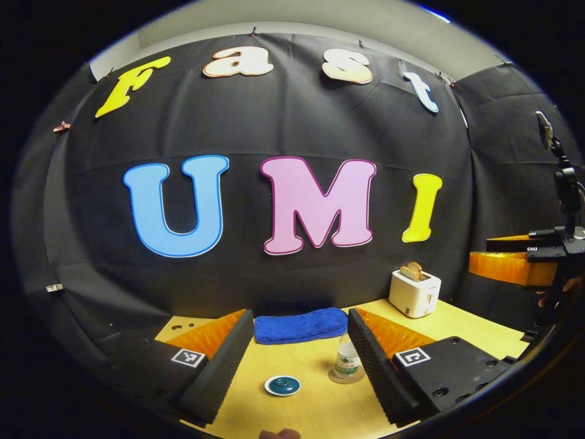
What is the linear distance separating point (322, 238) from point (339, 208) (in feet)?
0.359

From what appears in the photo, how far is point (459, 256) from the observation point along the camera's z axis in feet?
2.151

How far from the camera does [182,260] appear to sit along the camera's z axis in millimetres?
492

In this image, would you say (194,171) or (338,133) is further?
(338,133)

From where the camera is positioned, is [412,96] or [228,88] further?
[412,96]

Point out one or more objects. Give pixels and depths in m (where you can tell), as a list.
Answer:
- folded blue towel (300, 325): 0.569 m
- round brown coaster (348, 378)
- teacup (282, 385)
- stand (566, 183)
- white toaster (414, 291): 0.502 m

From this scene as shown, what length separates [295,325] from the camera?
0.571 metres

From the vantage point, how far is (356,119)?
0.512 metres

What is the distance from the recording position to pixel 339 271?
59.8 centimetres

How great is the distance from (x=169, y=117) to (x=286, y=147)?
38.6 centimetres

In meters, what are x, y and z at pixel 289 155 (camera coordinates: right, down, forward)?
(-0.009, -0.198, 0.502)

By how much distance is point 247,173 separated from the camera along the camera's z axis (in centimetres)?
48.8

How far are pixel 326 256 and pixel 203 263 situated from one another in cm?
37.1

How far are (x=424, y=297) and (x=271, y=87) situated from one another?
90.3 cm

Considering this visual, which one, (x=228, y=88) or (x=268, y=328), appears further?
(x=268, y=328)

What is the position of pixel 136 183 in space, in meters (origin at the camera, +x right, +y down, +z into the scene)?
(-0.439, -0.115, 0.402)

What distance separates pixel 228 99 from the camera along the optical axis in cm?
45.0

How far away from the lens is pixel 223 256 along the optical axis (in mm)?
518
